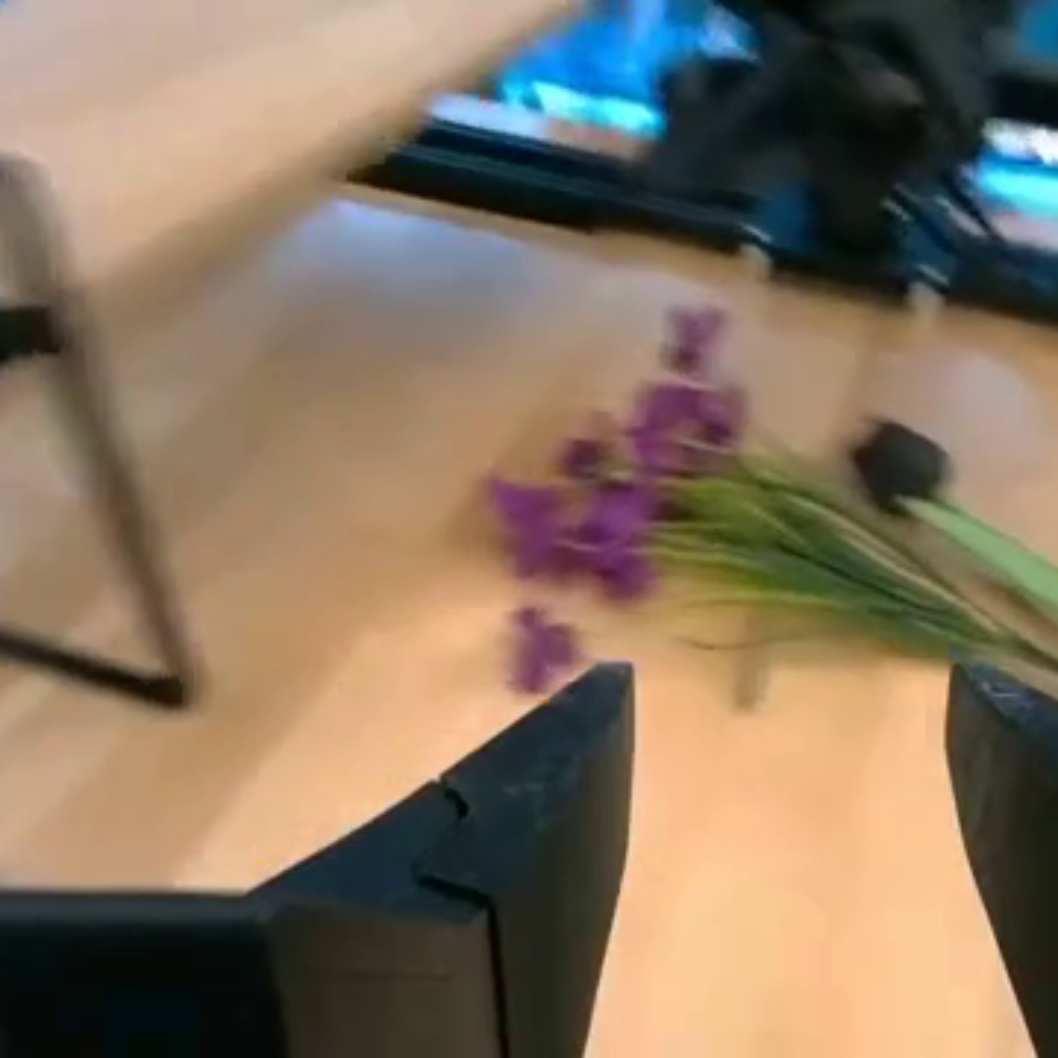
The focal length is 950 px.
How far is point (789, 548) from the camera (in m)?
0.384
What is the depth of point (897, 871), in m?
0.300
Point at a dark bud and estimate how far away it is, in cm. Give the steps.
Position in the image: (897, 459)
Opposite edges: (865, 441), (933, 497)
Size in the image = √((933 - 865)² + (497 - 441)²) = 88 px
True size ≈ 3.8 cm
Depth = focal length × true size / size in the image = 950 × 3.8 / 88 = 41.0 cm
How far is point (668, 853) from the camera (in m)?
0.296
